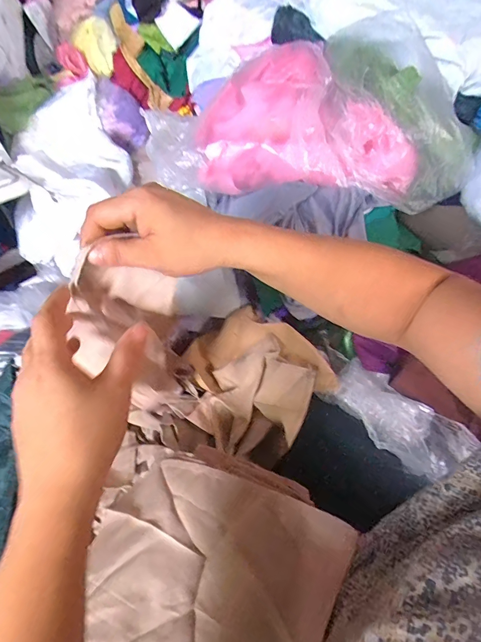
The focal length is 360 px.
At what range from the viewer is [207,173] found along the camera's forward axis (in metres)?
0.63

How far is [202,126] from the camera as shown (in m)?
0.62

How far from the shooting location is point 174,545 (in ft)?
1.22

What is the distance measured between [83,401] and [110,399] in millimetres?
17

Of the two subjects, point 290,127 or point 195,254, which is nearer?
point 195,254

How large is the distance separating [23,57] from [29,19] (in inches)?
4.41

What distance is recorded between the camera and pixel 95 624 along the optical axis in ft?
1.09

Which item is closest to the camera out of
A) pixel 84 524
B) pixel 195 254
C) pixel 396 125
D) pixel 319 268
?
pixel 84 524

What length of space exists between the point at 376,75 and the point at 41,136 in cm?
90.7

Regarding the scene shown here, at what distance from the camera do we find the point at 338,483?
1.818 feet

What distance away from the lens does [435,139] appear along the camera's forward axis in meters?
0.53

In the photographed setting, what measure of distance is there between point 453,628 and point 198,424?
1.535 feet

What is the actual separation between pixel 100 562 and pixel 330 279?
388 millimetres

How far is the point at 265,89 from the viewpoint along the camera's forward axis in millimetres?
593

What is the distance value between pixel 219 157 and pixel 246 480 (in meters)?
0.49

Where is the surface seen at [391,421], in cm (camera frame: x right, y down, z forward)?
(22.3, 14.9, 52.8)

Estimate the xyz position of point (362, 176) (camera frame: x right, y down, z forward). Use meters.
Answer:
(0.193, -0.230, 0.566)

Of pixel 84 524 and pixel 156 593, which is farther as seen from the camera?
pixel 156 593

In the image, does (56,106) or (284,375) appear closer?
(284,375)

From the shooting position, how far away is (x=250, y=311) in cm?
67.8

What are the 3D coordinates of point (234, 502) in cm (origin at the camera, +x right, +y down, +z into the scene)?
(-0.6, 20.1, 39.6)

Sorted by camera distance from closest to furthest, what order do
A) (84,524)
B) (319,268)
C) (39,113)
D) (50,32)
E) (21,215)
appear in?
(84,524)
(319,268)
(21,215)
(39,113)
(50,32)

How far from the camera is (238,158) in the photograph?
1.951 ft
